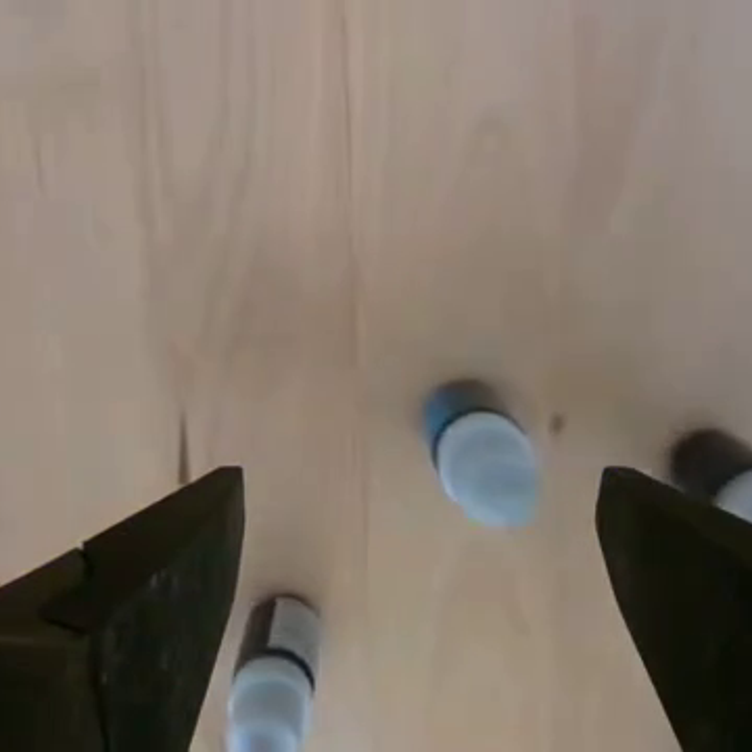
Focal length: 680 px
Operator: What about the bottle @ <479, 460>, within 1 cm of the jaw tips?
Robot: no
